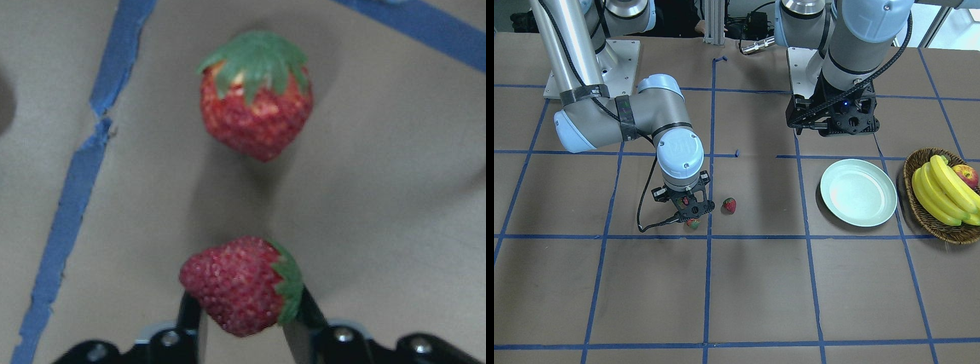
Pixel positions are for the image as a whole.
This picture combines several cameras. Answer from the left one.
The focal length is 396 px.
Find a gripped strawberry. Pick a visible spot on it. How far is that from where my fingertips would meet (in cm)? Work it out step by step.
Where the fingertips would meet: at (244, 303), depth ≈ 16.0 cm
Gripped strawberry: at (240, 285), depth ≈ 12.0 cm
Forward = object depth - fingertip depth = 12.0 - 16.0 = -4.0 cm
Right of the fingertips ≈ -0.4 cm
Down from the fingertips ≈ -2.0 cm
Distance = sqrt(forward^2 + right^2 + down^2) = sqrt((-4.0)^2 + (-0.4)^2 + (-2.0)^2) = 4.5 cm
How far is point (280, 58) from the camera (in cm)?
9.6
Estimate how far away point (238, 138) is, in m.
0.102
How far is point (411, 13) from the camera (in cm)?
11.2
